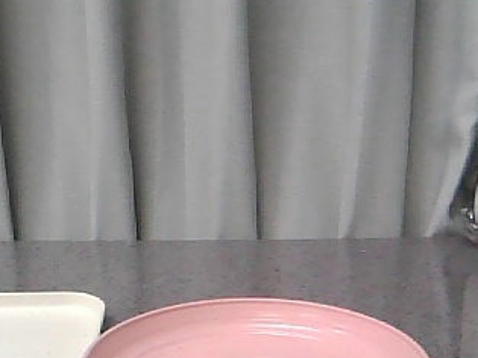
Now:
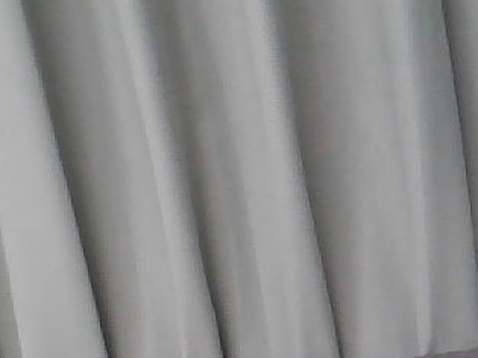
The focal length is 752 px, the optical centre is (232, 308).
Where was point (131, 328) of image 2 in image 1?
[39, 167]
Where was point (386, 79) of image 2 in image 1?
out of view
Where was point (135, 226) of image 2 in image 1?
[56, 51]
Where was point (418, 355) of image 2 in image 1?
[337, 235]
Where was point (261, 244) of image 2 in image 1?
[191, 94]
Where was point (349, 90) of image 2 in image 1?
out of view
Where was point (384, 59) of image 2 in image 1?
out of view
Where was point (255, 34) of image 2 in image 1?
out of view
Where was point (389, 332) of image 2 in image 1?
[311, 210]
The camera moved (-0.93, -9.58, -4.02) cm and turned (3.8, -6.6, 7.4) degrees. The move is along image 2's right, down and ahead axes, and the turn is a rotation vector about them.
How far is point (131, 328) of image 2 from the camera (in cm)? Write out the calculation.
Same point in image 1: (39, 167)
Lens distortion: small
Corrected for the turn = (39, 167) rotated by (-3.8, 6.6, -7.4) degrees = (117, 240)
Disparity in y = 240 - 328 = -88 px
Pixels from centre = 240 - 308 = -68 px
Depth = (focal length * move down - pixels from centre * move ahead) / disparity = (752 * (-9.58) - (-68) * (-4.02)) / (-88) = (-7204.16 - 273.36) / (-88) = -7477.52 / (-88) = 85.0 cm
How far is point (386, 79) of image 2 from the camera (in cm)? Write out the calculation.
Same point in image 1: out of view, so can't triangulate
Depth by eye ~ 76.4 cm
